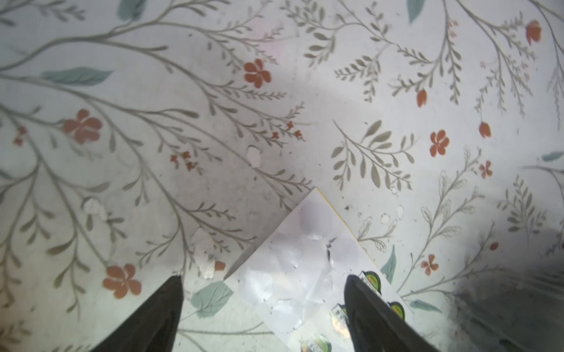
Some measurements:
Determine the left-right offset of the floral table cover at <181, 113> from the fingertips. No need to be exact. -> Around 5 cm left.
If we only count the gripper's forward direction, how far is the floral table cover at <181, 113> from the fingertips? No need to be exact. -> Looks like 4 cm.
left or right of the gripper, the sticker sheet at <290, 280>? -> For the sticker sheet at <290, 280>, it's right.
